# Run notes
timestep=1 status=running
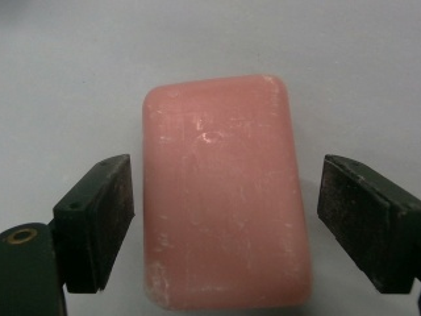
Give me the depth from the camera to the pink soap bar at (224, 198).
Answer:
3.4 inches
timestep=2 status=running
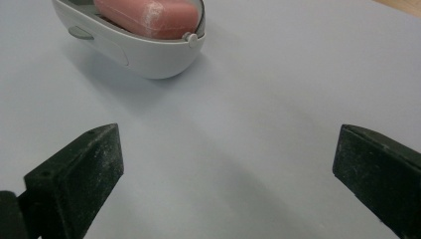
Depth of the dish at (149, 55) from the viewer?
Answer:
6.2 inches
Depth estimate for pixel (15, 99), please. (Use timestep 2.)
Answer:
7.7 inches
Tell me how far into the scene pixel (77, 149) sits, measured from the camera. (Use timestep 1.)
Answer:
5.0 inches
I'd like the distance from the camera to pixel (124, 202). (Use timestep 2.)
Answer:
5.7 inches
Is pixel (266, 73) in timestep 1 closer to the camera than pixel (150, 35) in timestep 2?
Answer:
yes
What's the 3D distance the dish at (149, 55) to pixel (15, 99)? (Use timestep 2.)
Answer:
5.5 inches
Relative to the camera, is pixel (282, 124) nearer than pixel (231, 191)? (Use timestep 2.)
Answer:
no
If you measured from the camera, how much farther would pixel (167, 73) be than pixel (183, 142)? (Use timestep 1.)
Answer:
1.5 inches
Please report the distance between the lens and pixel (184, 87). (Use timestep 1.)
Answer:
3.9 inches
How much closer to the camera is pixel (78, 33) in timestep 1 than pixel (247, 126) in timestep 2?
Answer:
1.1 inches
